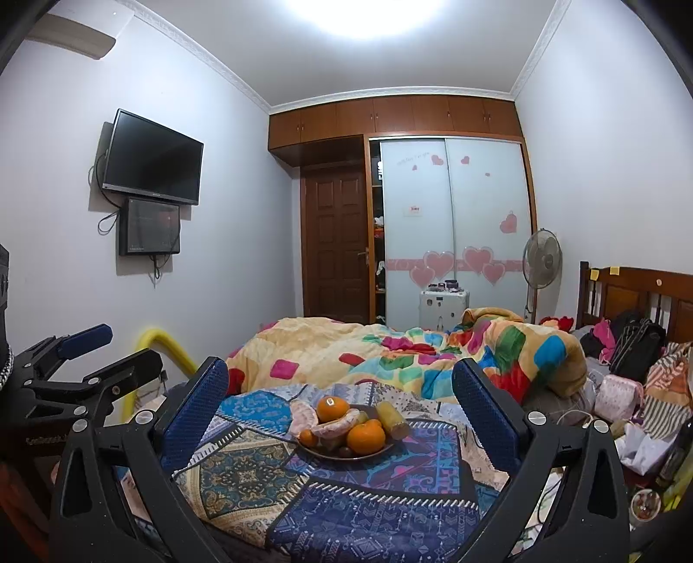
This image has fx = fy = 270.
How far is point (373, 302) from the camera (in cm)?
237.0
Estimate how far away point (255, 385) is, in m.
0.864
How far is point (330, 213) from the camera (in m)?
3.047
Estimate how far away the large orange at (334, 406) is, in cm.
50.8
